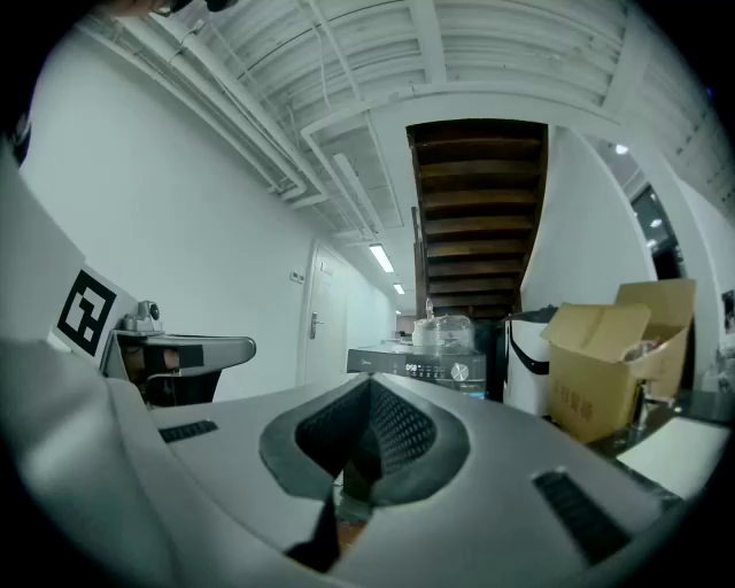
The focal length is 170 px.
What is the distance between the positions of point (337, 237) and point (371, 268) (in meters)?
1.710

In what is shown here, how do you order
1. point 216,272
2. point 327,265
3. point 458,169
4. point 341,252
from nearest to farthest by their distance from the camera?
point 216,272 → point 458,169 → point 327,265 → point 341,252

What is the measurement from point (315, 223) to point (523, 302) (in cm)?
297.1

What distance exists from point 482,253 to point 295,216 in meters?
2.136

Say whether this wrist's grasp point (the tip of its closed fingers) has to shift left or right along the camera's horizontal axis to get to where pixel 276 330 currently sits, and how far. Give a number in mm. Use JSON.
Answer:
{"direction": "left", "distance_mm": 886}

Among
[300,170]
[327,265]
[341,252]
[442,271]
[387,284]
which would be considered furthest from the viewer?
[387,284]

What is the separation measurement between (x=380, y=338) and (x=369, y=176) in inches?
151.74

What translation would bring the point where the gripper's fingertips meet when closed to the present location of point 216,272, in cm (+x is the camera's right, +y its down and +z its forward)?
(-110.4, -18.1, 92.1)

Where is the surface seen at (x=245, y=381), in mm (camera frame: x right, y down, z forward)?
(-1019, 757, 1159)

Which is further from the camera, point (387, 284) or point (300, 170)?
point (387, 284)

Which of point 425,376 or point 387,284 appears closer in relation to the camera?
point 425,376

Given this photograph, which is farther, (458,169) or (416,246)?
(416,246)

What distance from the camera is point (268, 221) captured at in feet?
4.841

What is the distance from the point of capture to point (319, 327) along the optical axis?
2195 millimetres

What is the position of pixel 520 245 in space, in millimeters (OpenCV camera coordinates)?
(1675, -497, 1520)

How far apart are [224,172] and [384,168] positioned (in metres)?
1.374

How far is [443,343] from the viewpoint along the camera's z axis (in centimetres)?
138.2

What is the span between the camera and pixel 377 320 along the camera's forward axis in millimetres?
4387

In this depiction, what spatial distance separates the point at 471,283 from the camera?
2.040 meters

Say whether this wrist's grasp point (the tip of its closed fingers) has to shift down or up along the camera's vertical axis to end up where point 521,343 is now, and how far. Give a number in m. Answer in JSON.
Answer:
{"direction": "down", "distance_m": 0.375}

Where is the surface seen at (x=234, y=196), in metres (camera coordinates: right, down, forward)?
(-1.108, -0.774, 1.125)

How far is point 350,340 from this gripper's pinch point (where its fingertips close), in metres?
3.019

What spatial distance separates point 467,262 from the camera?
74.52 inches

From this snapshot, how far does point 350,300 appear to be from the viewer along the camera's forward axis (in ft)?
10.081

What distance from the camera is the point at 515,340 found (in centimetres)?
117.2

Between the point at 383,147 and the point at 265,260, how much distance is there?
4.682 ft

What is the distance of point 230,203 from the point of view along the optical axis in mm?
1094
